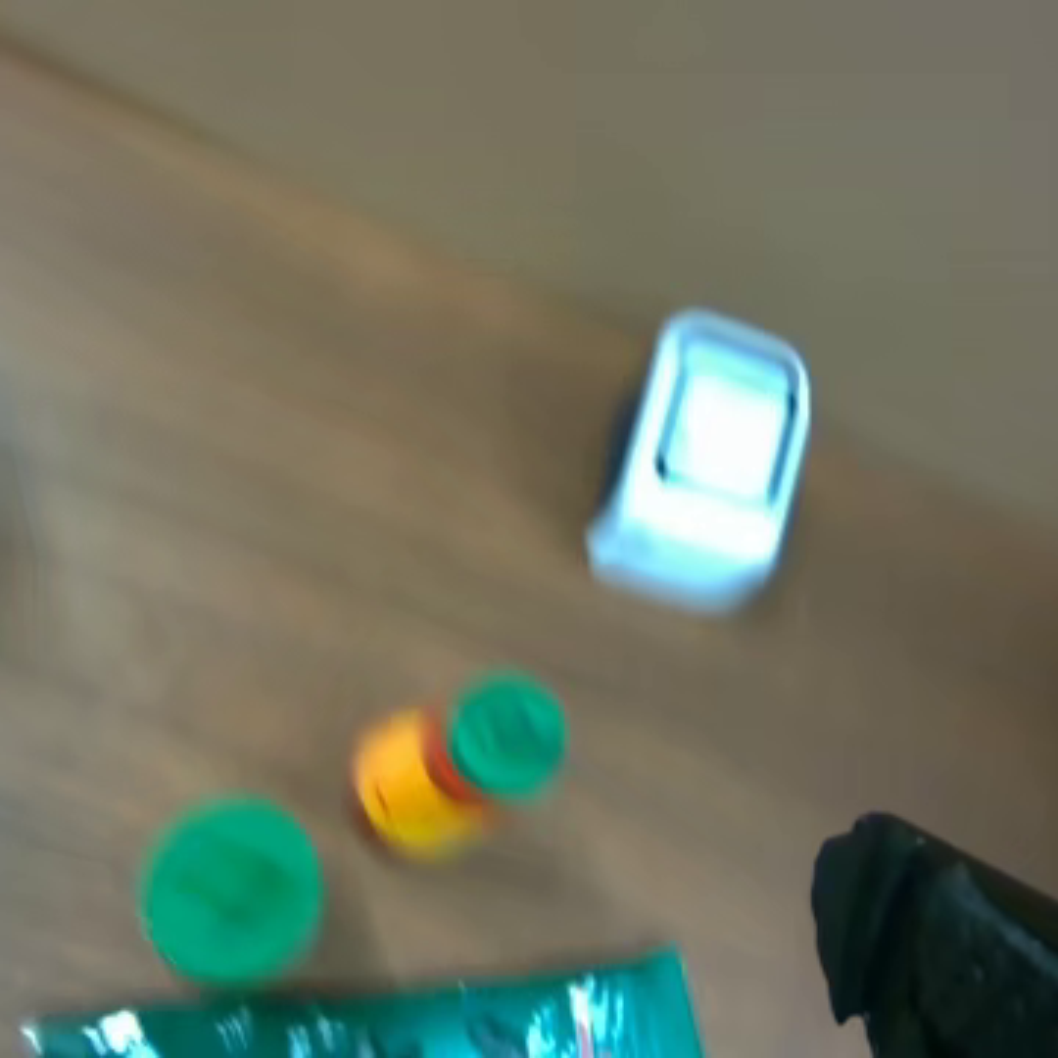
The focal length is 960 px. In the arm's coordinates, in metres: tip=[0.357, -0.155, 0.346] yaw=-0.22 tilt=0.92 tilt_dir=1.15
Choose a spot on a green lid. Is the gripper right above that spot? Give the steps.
Green lid: pixel (233, 877)
Going straight down, the gripper lands at: (184, 946)
Offset right in the image ≈ 0.016 m
Offset up in the image ≈ 0.023 m
Image right, in the arm's axes = (cos(yaw), sin(yaw)) = (cos(-0.22), sin(-0.22)) = (0.976, -0.218)
Image up, in the arm's axes = (-sin(yaw), cos(yaw)) = (0.218, 0.976)
Move = offset right × image right + offset up × image up = 0.016 × (0.976, -0.218) + 0.023 × (0.218, 0.976) = (0.021, 0.019) m
Target = tip + move = (0.357, -0.155) + (0.021, 0.019) = (0.378, -0.136) m
Length of the move = √(0.021² + 0.019²) = 0.028 m
Lined up (within 0.02 m)? 0.028 ≥ 0.02, so no
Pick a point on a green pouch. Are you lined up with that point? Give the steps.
Green pouch: pixel (606, 1012)
Going straight down, the gripper lands at: (184, 946)
Offset right in the image ≈ 0.196 m
Offset up in the image ≈ -0.024 m
Image right, in the arm's axes = (cos(yaw), sin(yaw)) = (cos(-0.22), sin(-0.22)) = (0.976, -0.218)
Image up, in the arm's axes = (-sin(yaw), cos(yaw)) = (0.218, 0.976)
Move = offset right × image right + offset up × image up = 0.196 × (0.976, -0.218) + (-0.024) × (0.218, 0.976) = (0.186, -0.066) m
Target = tip + move = (0.357, -0.155) + (0.186, -0.066) = (0.543, -0.221) m
Length of the move = √(0.186² + (-0.066)²) = 0.197 m
Lined up (within 0.02 m)? 0.197 ≥ 0.02, so no
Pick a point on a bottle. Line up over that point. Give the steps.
Bottle: pixel (456, 762)
Going straight down, the gripper lands at: (184, 946)
Offset right in the image ≈ 0.081 m
Offset up in the image ≈ 0.057 m
Image right, in the arm's axes = (cos(yaw), sin(yaw)) = (cos(-0.22), sin(-0.22)) = (0.976, -0.218)
Image up, in the arm's axes = (-sin(yaw), cos(yaw)) = (0.218, 0.976)
Move = offset right × image right + offset up × image up = 0.081 × (0.976, -0.218) + 0.057 × (0.218, 0.976) = (0.091, 0.038) m
Target = tip + move = (0.357, -0.155) + (0.091, 0.038) = (0.448, -0.117) m
Length of the move = √(0.091² + 0.038²) = 0.099 m
Lined up already (within 0.02 m)? 0.099 ≥ 0.02, so no
